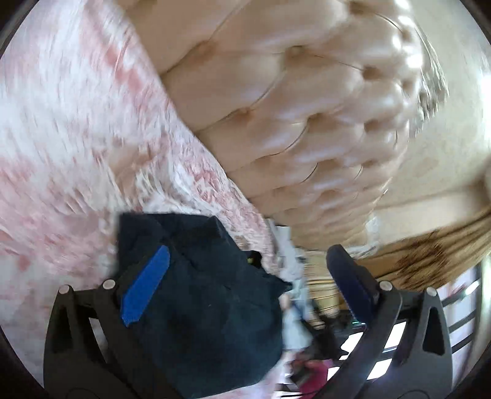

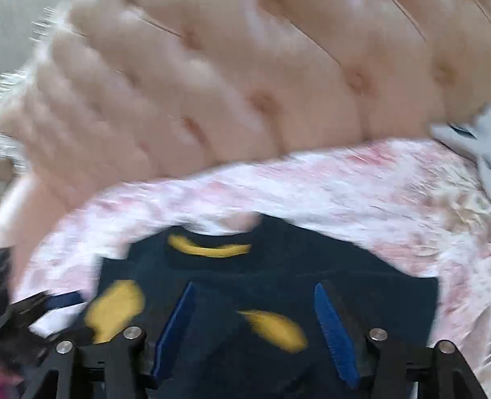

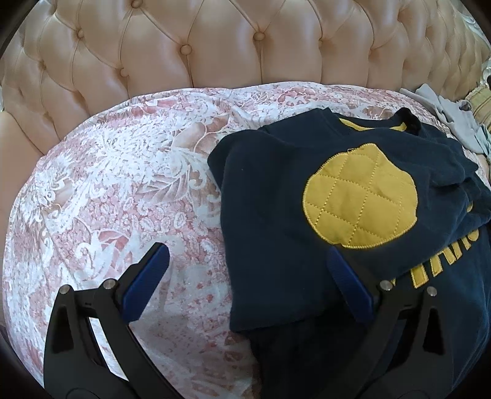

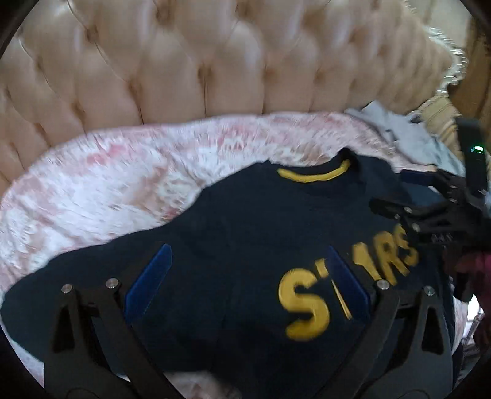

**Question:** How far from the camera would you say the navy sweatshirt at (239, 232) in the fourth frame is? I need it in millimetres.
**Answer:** In camera coordinates, the navy sweatshirt at (239, 232) in the fourth frame has a depth of 178 mm.

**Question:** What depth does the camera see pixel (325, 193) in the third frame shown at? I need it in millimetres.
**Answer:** From where the picture was taken, pixel (325, 193) in the third frame shown is about 139 mm away.

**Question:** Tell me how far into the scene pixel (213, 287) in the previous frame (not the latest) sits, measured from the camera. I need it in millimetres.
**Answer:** The distance between the lens and pixel (213, 287) in the previous frame (not the latest) is 116 mm.

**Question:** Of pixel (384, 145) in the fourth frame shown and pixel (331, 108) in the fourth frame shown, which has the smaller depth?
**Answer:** Out of pixel (384, 145) in the fourth frame shown and pixel (331, 108) in the fourth frame shown, closest to the camera is pixel (384, 145) in the fourth frame shown.

